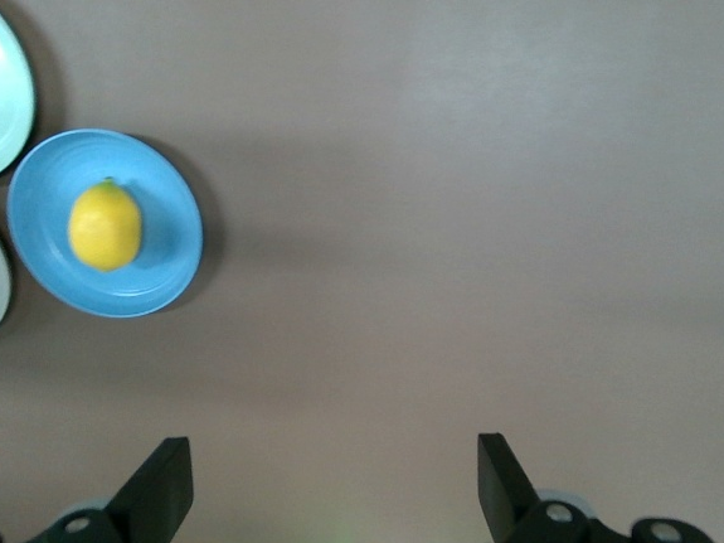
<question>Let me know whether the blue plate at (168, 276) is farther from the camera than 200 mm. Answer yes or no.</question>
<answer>yes</answer>
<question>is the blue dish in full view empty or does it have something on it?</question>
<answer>it has something on it</answer>
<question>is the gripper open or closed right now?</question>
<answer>open</answer>
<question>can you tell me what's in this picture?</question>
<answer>a yellow lemon sits on a round blue plate on a plain greyish surface, with two other round items cut off at the left edge and dark gripper fingers at the bottom.</answer>
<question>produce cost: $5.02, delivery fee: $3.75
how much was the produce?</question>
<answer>the produce cost $5.02.</answer>
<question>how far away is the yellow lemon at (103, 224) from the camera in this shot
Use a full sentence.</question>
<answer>From the lens, the yellow lemon at (103, 224) is about 458 mm away.</answer>
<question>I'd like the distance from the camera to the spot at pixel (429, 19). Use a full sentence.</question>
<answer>In this image, the depth of the spot at pixel (429, 19) is roughly 445 mm.</answer>
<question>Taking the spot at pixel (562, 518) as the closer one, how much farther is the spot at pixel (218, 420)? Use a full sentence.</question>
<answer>Seen from the camera, the spot at pixel (218, 420) lies further off than the spot at pixel (562, 518) by about 493 mm.</answer>
